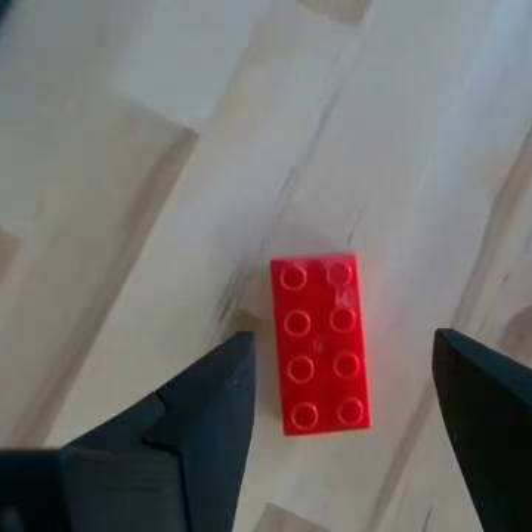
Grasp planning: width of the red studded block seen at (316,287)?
3 cm
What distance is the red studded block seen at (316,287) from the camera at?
18 cm
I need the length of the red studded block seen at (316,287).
6 cm
